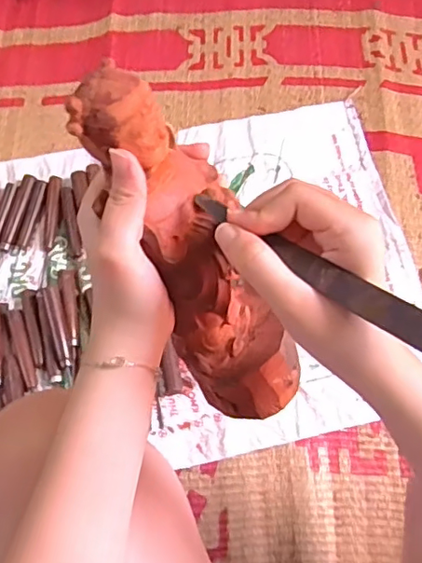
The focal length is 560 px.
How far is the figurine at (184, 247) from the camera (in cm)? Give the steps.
Endpoints: (103, 62), (274, 413)
Physical size ≈ 24.5 cm
Apparent size = √((274 - 103)² + (413 - 62)²) = 390 px
Distance from the camera = focal length × physical size / apparent size = 560 × 24.5 / 390 = 35.2 cm
